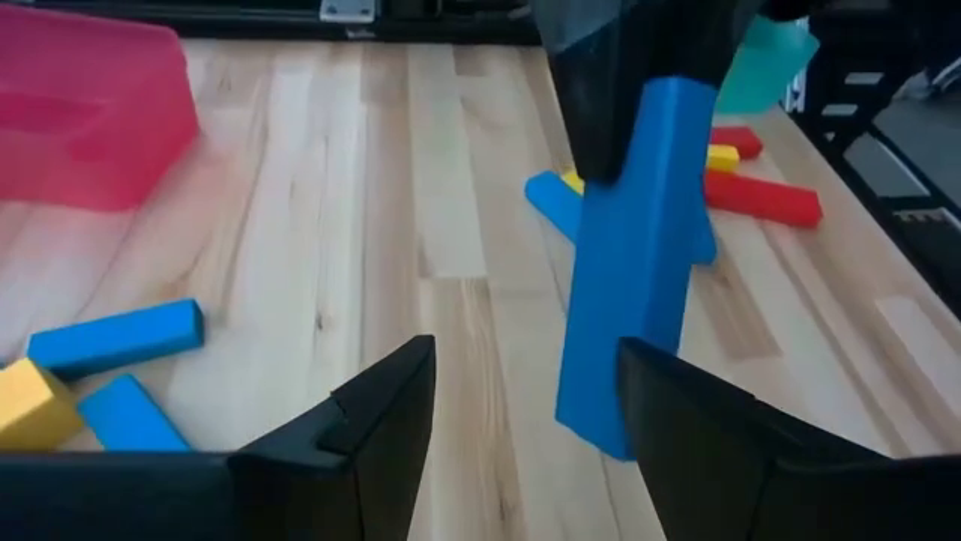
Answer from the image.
teleop check: sideways distance from claw to the yellow block seen at x=41, y=421 in cm?
Answer:
21.1 centimeters left
Up-down offset from the TCP line to the blue block seen at x=641, y=215, per the wrist camera in cm?
Answer:
3.0 centimeters up
On which side, left or right, of the fingers is the red block seen at x=772, y=202?
Answer:
right
